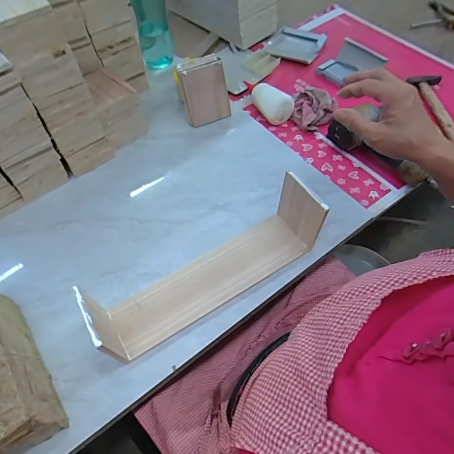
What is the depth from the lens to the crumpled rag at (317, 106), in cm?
74.6
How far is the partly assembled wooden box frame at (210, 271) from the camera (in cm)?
49.9
